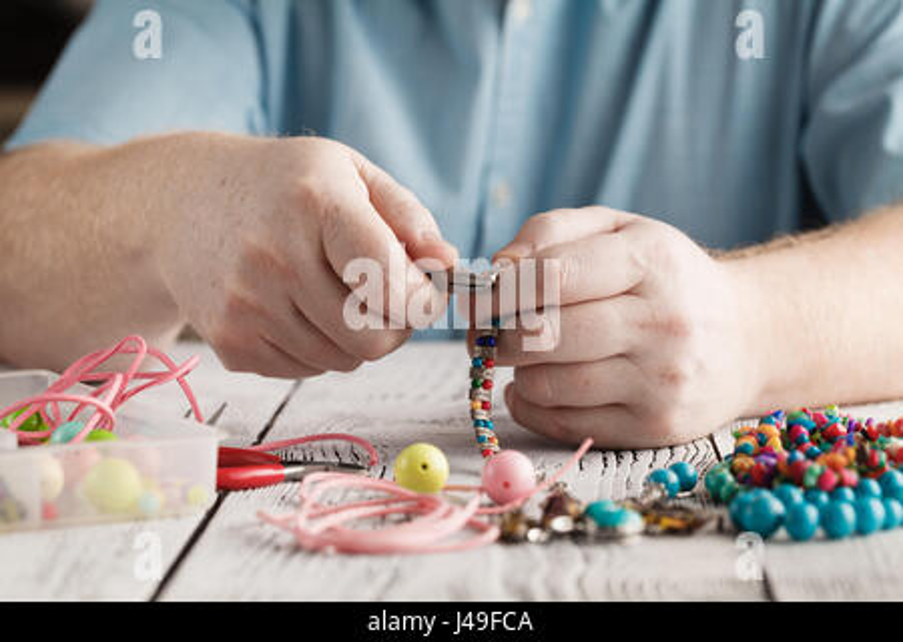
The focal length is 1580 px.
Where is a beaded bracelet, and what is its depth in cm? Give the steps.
Position in the image: (484, 388)
Opposite edges: (484, 456), (492, 319)
Size in the image = √((492 - 484)² + (456 - 319)²) = 137 px
Actual size ≈ 5.4 cm
Depth = focal length · actual size / size in the image = 1580 · 5.4 / 137 = 62.3 cm
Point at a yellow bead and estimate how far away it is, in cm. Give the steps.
Position in the image: (113, 486)
Opposite edges: (85, 482), (141, 488)
Size in the image = √((141 - 85)² + (488 - 482)²) = 56 px
Actual size ≈ 1.9 cm
Depth = focal length · actual size / size in the image = 1580 · 1.9 / 56 = 53.6 cm
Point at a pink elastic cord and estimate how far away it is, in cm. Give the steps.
Position in the image: (394, 508)
Opposite edges: (265, 520), (578, 460)
Size in the image = √((578 - 265)² + (520 - 460)²) = 319 px
Actual size ≈ 10.7 cm
Depth = focal length · actual size / size in the image = 1580 · 10.7 / 319 = 53.0 cm
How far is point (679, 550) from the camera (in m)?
0.516
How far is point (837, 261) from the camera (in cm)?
75.9
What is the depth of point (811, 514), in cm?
51.9
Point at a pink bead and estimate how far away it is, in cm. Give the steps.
Position in the image: (508, 476)
Opposite edges: (488, 494), (528, 458)
Size in the image = √((528 - 488)² + (494 - 458)²) = 54 px
Actual size ≈ 1.9 cm
Depth = focal length · actual size / size in the image = 1580 · 1.9 / 54 = 55.6 cm
